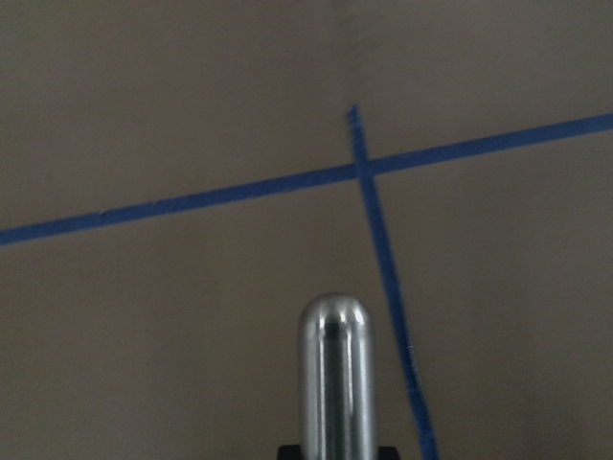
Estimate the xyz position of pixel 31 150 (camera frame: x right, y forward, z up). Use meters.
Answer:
(-0.176, 0.283, 0.052)

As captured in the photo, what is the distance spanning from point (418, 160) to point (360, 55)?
0.075 metres

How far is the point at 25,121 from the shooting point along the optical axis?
0.932 ft

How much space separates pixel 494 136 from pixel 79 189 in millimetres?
259

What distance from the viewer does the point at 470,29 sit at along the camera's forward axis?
0.274 m

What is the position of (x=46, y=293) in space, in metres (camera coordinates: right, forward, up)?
(-0.163, 0.278, -0.038)

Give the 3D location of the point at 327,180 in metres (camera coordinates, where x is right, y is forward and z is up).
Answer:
(0.012, 0.273, 0.032)

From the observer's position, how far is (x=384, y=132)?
0.896ft

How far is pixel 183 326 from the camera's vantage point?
0.272 meters

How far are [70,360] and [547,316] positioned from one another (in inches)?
11.43

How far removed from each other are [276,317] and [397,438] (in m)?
0.101

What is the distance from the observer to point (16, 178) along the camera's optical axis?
28.3 cm

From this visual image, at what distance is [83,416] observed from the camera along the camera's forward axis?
27.3 centimetres

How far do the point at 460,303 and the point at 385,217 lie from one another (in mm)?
68

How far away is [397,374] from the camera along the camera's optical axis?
0.871ft

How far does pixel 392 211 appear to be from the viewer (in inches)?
10.65

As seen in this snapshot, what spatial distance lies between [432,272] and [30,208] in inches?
9.99

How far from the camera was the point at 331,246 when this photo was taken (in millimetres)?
271
